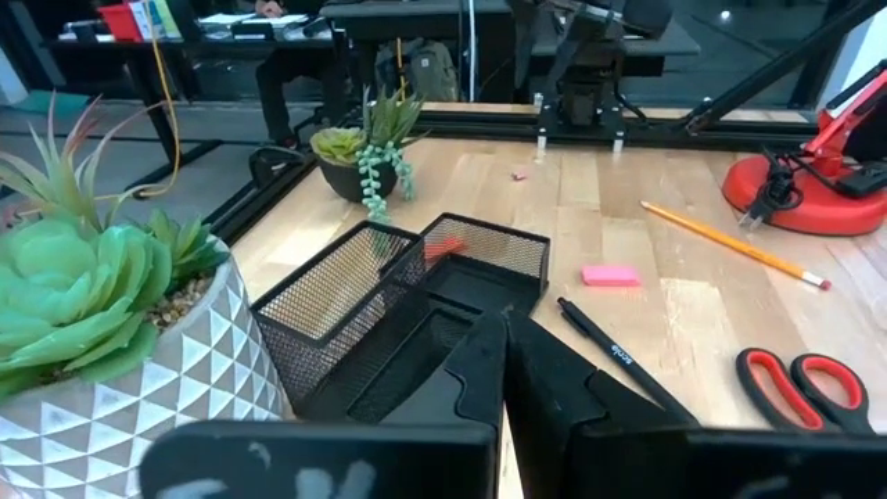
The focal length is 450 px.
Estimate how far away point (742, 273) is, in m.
0.399
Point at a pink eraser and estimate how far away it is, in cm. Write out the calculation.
Position in the image: (599, 275)
Endpoints: (582, 276), (638, 276)
Size in the image = 638 - 582 = 56 px
Actual size ≈ 4.9 cm
Distance from the camera = focal length * actual size / size in the image = 450 * 4.9 / 56 = 39.4 cm
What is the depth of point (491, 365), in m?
0.075
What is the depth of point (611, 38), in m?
0.432
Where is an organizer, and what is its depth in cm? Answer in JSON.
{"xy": [367, 316], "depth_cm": 25.6}
